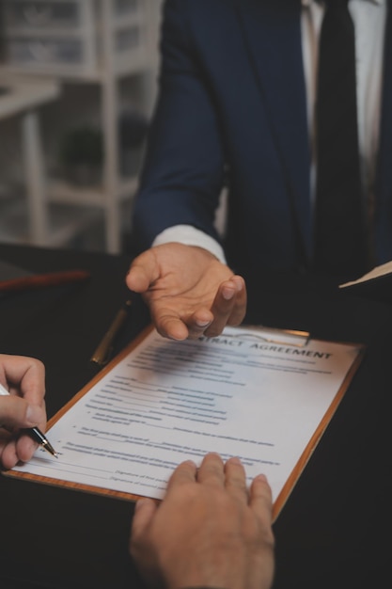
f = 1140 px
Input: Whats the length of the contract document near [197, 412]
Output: 30.8 cm.
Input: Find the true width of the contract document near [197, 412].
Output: 16.9 cm.
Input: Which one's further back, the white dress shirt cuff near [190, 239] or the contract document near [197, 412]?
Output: The white dress shirt cuff.
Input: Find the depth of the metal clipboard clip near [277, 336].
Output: 110.5 cm.
